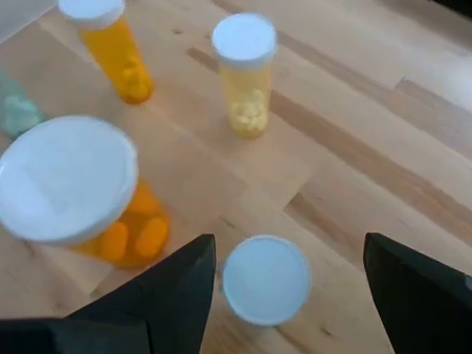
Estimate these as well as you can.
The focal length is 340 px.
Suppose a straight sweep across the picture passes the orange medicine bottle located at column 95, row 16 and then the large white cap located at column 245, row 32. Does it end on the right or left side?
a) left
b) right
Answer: b
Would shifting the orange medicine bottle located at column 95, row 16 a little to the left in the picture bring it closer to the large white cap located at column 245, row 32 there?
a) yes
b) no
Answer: b
